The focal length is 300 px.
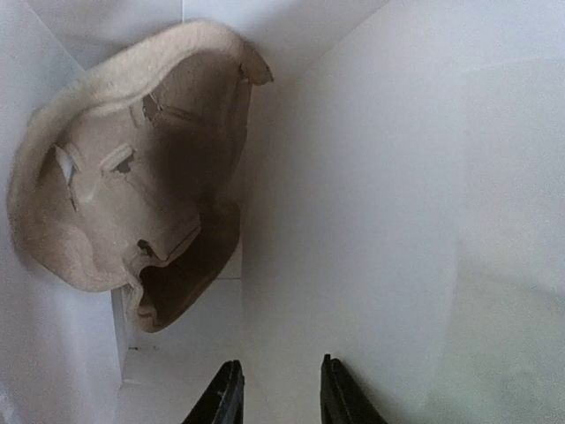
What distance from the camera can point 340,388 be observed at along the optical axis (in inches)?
2.83

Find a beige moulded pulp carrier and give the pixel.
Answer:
(131,176)
